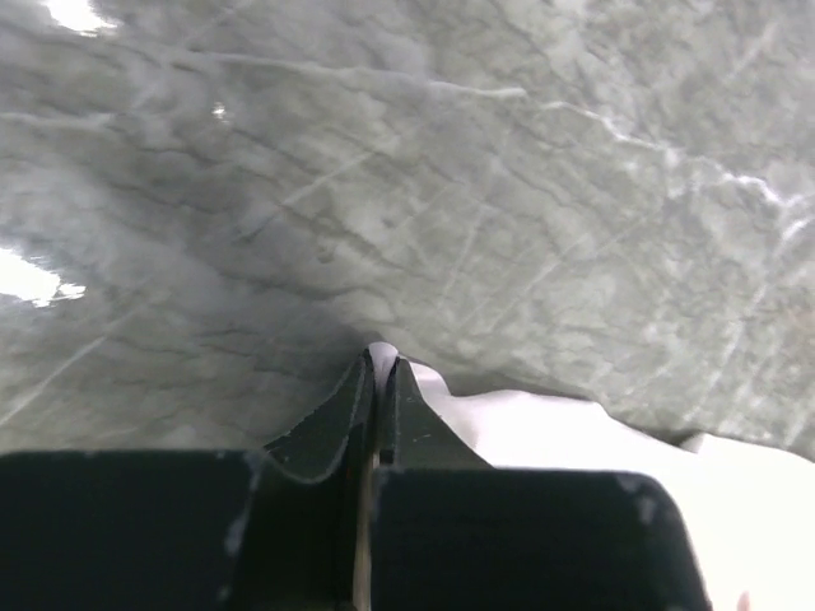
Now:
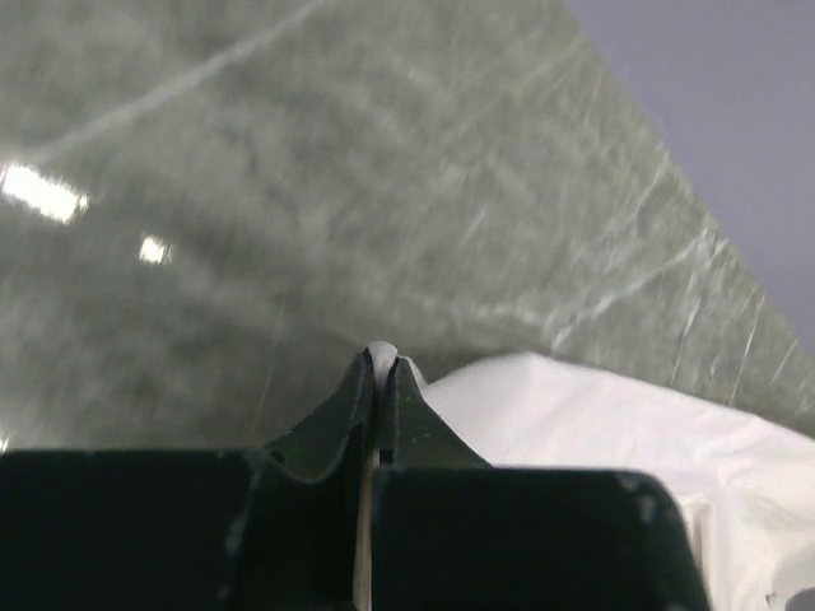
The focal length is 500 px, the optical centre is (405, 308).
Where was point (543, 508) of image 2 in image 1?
on the gripper
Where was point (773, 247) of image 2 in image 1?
out of view
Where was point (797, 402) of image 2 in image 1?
out of view
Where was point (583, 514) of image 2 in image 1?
on the gripper
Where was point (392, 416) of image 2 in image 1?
on the gripper
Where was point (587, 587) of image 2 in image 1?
on the gripper
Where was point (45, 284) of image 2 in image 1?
[206, 29]
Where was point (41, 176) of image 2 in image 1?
out of view
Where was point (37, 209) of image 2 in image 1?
out of view
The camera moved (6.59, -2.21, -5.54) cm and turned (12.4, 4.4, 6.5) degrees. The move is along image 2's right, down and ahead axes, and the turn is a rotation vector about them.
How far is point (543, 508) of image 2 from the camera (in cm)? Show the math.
Same point in image 1: it moves with the camera, so can't triangulate
Depth by eye: about 3.2 cm
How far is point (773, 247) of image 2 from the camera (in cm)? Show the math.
Same point in image 1: out of view, so can't triangulate
Depth by eye: about 38.2 cm
